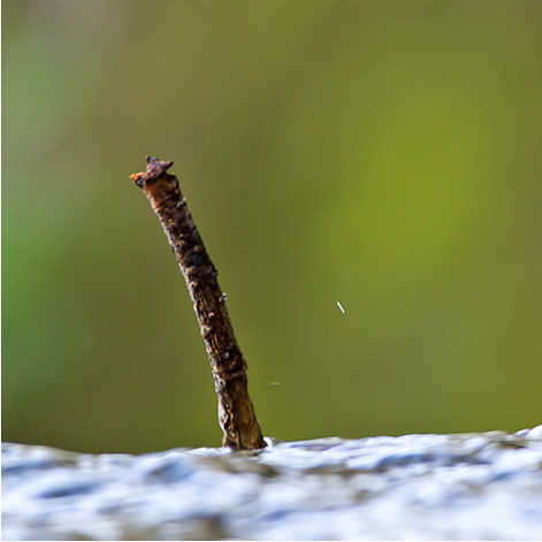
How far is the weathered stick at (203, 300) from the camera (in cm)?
435.5
